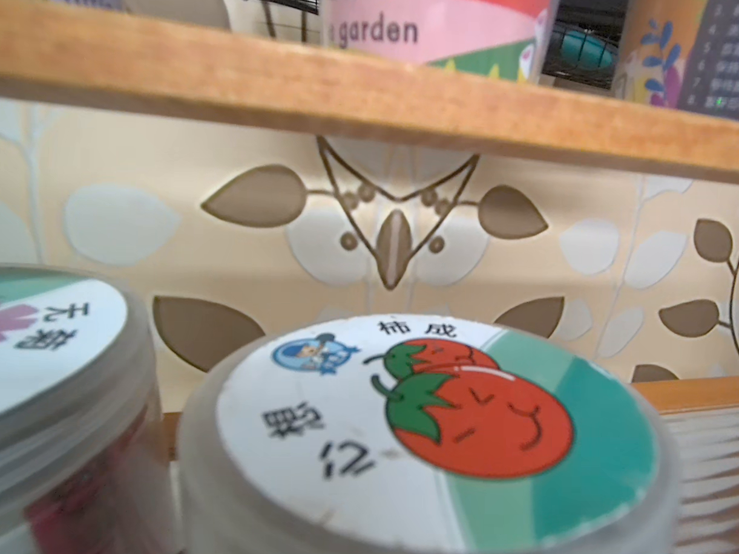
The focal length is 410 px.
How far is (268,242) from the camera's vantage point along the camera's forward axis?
386 mm

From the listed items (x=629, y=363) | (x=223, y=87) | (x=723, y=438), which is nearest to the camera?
(x=223, y=87)

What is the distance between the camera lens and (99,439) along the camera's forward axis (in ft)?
0.278

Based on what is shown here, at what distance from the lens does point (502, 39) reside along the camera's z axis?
0.081 metres

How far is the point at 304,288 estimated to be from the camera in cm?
40.6

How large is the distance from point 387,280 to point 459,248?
81mm

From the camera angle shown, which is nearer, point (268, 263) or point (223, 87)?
point (223, 87)

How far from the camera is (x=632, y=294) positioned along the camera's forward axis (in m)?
0.468

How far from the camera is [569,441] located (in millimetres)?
65

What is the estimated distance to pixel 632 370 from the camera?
0.511 m

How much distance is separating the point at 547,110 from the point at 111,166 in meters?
0.368

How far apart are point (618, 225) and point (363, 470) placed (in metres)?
0.478

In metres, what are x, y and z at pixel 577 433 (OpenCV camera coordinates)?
(0.037, 0.026, 0.067)

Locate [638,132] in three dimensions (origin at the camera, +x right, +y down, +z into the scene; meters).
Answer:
(0.049, -0.025, 0.068)

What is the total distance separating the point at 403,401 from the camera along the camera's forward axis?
0.244 feet

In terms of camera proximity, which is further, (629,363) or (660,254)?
(629,363)

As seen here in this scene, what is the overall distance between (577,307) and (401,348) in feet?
1.463

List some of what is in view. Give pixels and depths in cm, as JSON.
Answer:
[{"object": "seed container", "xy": [436, 430], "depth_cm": 6.7}]
